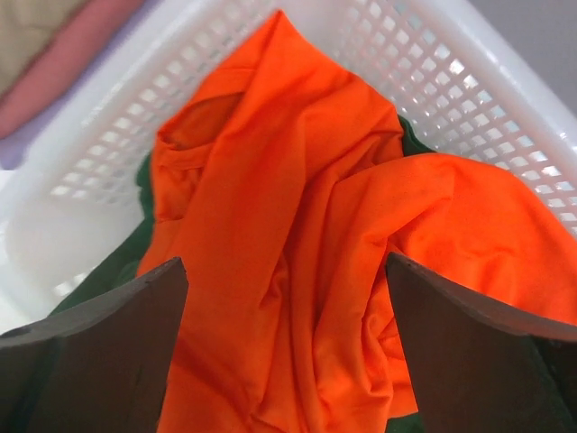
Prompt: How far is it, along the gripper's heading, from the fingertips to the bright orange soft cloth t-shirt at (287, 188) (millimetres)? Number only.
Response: 74

